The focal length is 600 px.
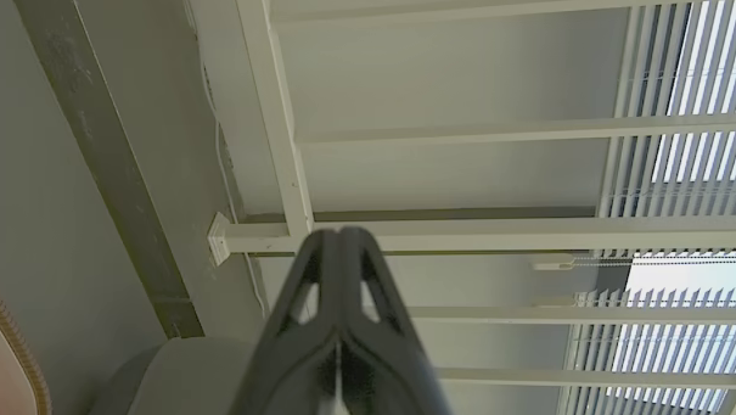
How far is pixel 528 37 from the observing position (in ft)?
3.36

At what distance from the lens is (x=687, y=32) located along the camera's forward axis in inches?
35.79

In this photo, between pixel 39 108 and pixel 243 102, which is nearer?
pixel 39 108

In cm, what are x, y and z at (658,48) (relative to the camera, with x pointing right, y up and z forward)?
(43.7, 24.1, 93.0)

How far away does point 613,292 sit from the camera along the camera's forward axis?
1191 mm

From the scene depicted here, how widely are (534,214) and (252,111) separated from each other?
24.29 inches

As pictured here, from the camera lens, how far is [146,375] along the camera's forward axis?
2.359 feet

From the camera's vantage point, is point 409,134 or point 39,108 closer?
point 39,108

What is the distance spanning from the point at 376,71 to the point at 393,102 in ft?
0.23

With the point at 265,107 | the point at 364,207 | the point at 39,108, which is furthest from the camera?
the point at 364,207

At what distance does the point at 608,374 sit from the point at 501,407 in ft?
0.82

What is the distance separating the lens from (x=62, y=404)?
70.1 cm

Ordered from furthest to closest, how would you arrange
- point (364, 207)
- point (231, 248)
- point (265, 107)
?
point (364, 207) > point (231, 248) > point (265, 107)

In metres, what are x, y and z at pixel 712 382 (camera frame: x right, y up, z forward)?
(0.658, -0.337, 1.177)

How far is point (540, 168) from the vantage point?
1.18 meters

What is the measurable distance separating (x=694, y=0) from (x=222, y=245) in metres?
0.82

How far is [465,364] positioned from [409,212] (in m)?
0.36

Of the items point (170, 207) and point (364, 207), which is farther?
point (364, 207)

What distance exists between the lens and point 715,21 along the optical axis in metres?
0.90

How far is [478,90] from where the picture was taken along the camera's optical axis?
109.1 cm

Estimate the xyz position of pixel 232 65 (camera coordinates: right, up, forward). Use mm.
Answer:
(-240, 253, 1038)

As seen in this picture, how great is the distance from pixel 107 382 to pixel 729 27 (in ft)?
3.39

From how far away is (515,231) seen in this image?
3.273ft
